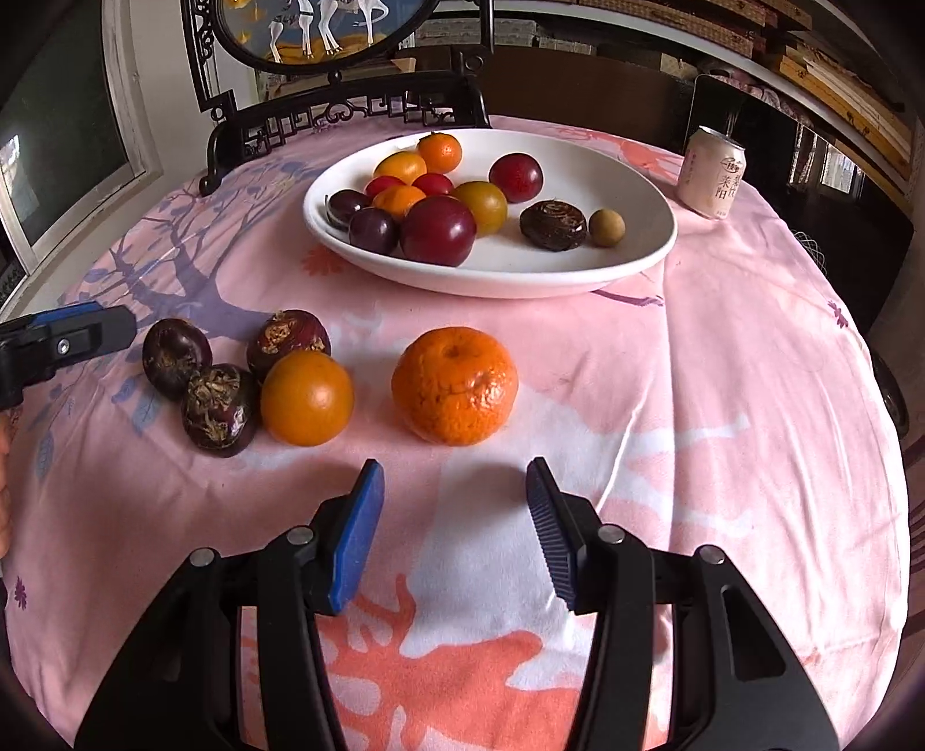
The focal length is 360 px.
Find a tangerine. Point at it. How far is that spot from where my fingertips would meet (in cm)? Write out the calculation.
Where the fingertips would meet: at (460, 475), depth ≈ 12.9 cm
Tangerine: at (454, 382), depth ≈ 11.5 cm
Forward = object depth - fingertip depth = 11.5 - 12.9 = -1.4 cm
Right of the fingertips ≈ -0.2 cm
Down from the fingertips ≈ -3.5 cm
Distance = √(forward² + right² + down²) = √((-1.4)² + (-0.2)² + (-3.5)²) = 3.8 cm
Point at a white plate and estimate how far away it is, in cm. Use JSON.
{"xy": [621, 186], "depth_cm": 23.4}
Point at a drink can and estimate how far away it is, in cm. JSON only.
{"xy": [714, 160], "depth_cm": 22.0}
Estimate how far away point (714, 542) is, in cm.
10.1
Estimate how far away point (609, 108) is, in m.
0.72
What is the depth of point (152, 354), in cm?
12.8
